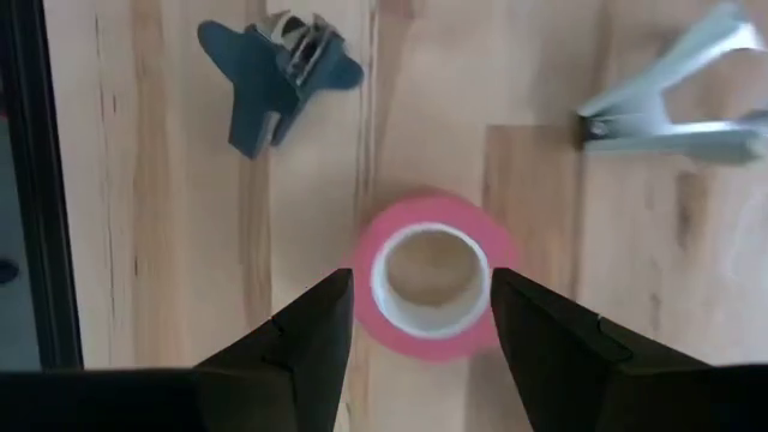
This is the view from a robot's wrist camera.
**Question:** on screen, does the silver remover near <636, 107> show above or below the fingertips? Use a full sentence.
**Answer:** In the shot, the silver remover near <636, 107> is above the fingertips.

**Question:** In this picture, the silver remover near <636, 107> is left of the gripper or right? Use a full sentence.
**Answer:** The silver remover near <636, 107> lies to the gripper's right.

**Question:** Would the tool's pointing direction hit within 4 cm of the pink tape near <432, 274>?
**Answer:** yes

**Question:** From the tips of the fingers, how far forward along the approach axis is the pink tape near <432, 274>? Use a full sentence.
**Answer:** Along the tool axis, the pink tape near <432, 274> sits beyond the tool tip by 5.0 cm.

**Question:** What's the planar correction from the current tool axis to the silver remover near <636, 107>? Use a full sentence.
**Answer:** To line the gripper up with the silver remover near <636, 107> in its own frame, it should move 7.7 cm to the right and 4.4 cm up.

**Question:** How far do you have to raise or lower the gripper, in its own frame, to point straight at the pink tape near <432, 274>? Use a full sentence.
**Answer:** The TCP, moving up or down in gripper coordinates to center on the pink tape near <432, 274>, needs to go 2.6 cm down.

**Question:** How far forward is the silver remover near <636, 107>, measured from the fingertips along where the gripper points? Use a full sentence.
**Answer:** The along-axis distance from the fingertips to the silver remover near <636, 107> works out to 4.6 cm.

